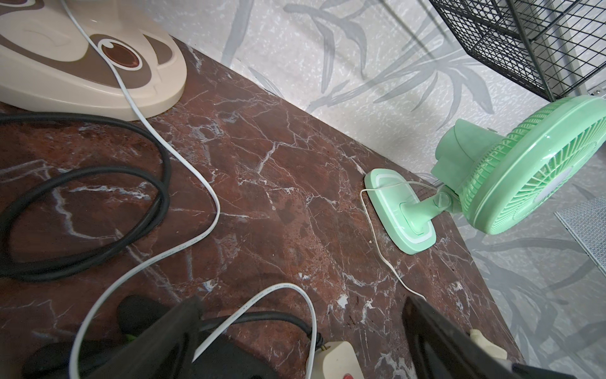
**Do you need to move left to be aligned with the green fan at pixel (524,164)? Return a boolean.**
False

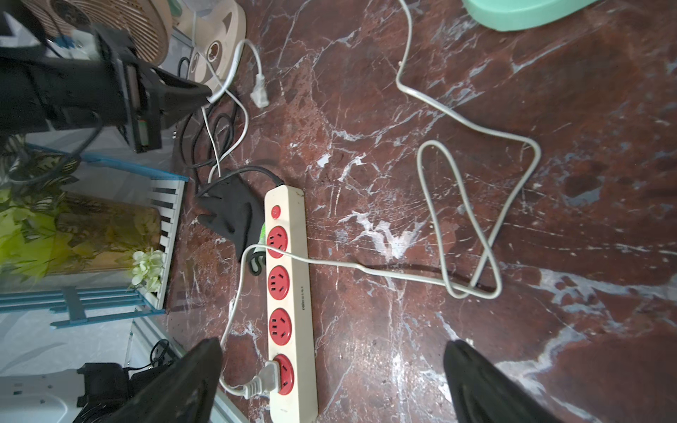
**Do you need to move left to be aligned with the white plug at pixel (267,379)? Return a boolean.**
True

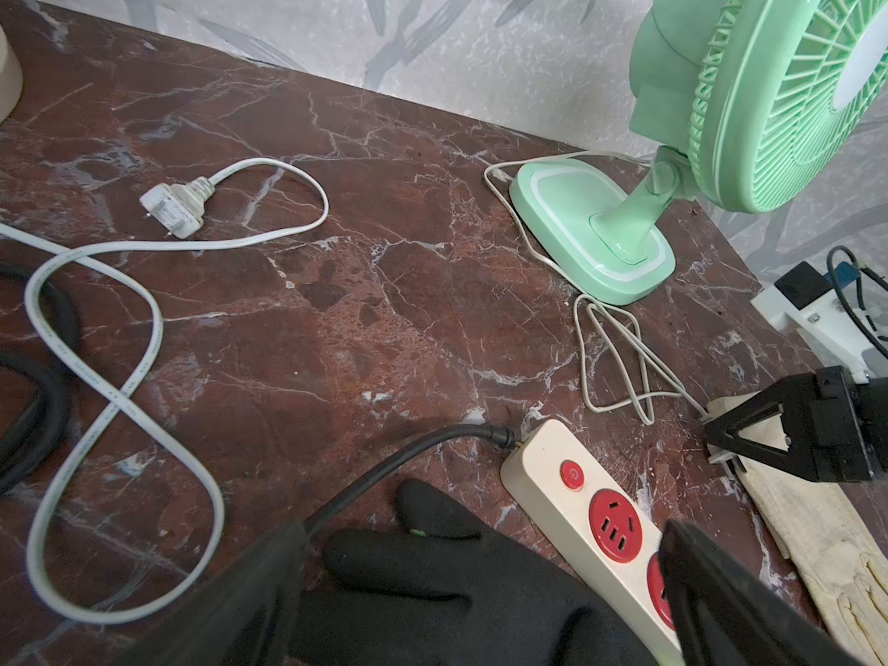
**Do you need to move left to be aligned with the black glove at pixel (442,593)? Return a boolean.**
True

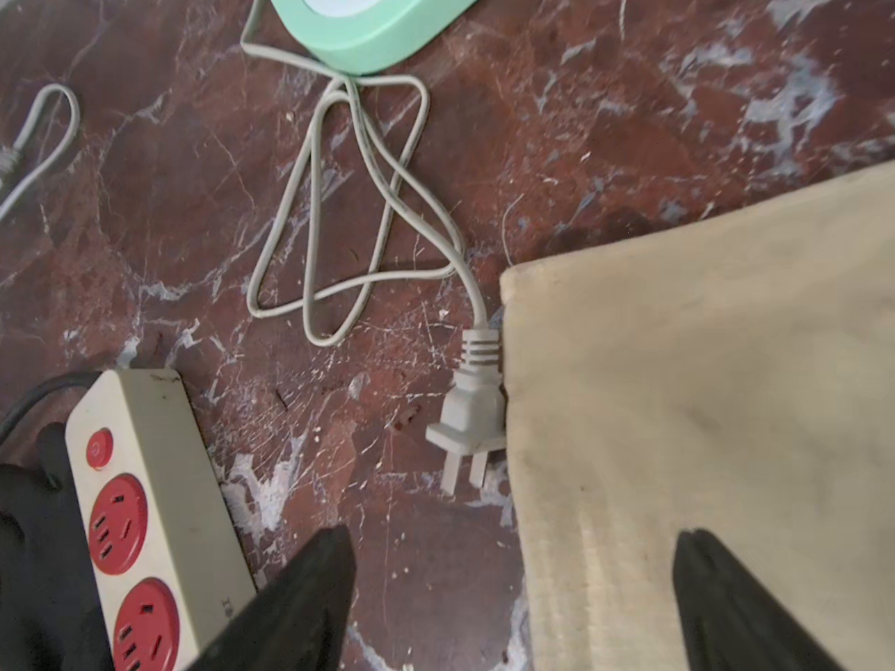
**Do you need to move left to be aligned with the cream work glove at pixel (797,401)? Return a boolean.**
False

